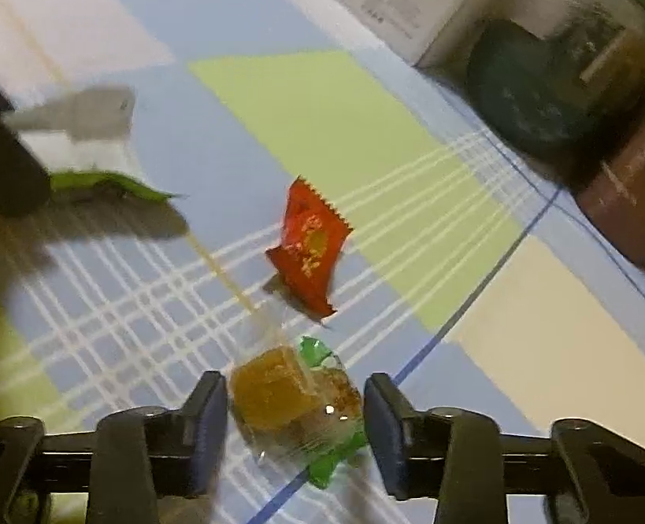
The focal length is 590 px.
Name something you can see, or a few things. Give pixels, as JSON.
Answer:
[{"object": "packet", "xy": [85, 142]}]

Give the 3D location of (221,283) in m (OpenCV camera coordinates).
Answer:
(-0.033, 0.007, 0.191)

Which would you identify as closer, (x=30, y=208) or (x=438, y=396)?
(x=30, y=208)

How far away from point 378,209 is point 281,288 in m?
0.087

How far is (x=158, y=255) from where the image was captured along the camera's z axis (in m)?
0.184

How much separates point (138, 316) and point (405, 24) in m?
0.346

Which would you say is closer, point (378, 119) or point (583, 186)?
point (378, 119)

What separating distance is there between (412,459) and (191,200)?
0.472 ft

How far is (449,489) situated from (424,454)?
0.070ft

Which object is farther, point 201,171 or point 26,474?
point 201,171

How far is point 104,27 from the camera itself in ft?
0.827

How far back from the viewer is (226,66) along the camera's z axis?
0.286 metres

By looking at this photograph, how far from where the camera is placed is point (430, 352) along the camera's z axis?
0.226m

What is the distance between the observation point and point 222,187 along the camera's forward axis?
22.3 centimetres

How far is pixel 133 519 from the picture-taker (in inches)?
2.50

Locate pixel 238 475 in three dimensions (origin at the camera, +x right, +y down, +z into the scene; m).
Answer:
(-0.022, 0.057, 0.149)

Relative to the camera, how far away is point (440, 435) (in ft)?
0.312

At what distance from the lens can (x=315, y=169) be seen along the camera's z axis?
26.8 cm
